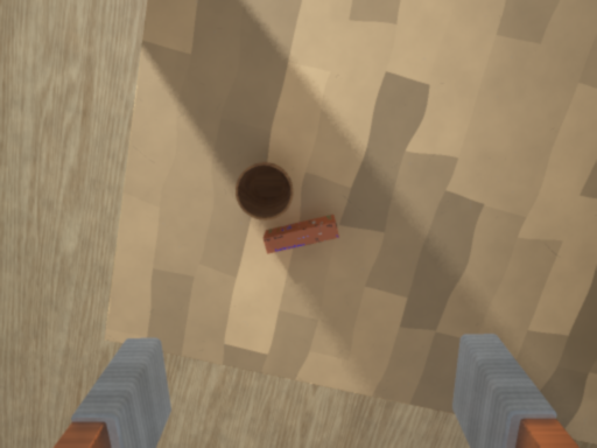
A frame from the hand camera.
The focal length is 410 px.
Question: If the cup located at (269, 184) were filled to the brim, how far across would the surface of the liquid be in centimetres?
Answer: Around 5.5 cm

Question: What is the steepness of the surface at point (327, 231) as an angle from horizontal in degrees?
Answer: Around 1 degree

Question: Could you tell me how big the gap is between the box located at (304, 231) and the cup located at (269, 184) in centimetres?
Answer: Around 2.6 cm

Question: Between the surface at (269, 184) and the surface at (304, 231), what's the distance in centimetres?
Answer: Around 7.1 cm

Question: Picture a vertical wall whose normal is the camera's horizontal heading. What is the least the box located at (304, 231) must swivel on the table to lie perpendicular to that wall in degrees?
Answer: Around 73 degrees

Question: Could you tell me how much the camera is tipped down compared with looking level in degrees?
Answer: Around 75 degrees

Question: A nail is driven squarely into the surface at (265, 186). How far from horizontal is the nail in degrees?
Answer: Around 90 degrees

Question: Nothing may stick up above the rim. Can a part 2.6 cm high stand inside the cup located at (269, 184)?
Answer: Yes

